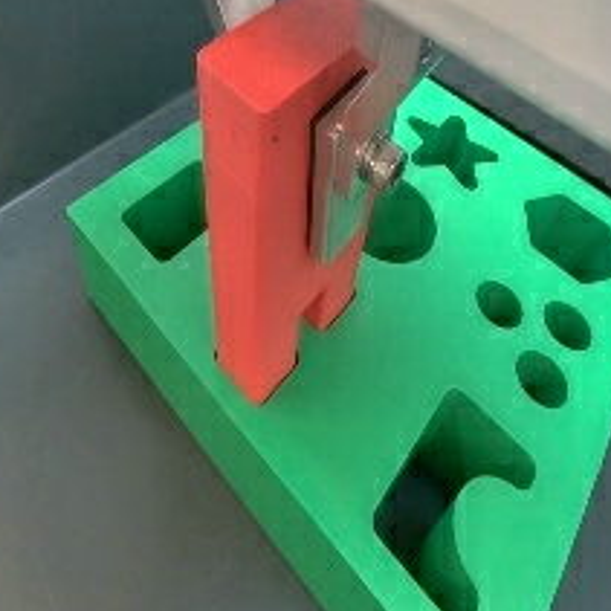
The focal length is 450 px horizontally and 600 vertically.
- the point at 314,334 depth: 184 mm
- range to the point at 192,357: 176 mm
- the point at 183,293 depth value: 191 mm
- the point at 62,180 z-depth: 283 mm
